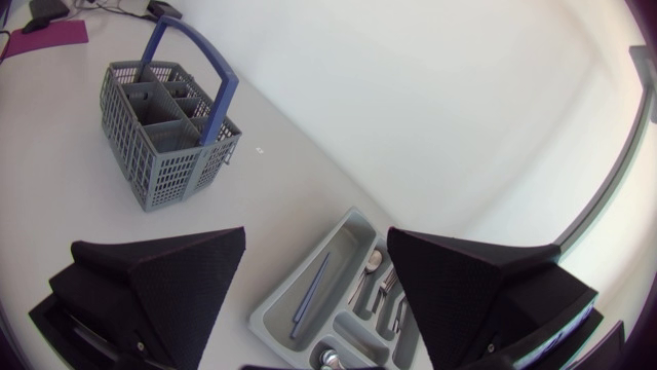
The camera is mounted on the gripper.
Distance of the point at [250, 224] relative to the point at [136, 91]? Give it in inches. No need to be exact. Around 11 inches.
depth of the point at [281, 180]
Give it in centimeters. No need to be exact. Around 52 centimeters.
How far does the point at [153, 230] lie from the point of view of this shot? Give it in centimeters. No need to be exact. Around 25 centimeters.
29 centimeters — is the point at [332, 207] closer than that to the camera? Nope.
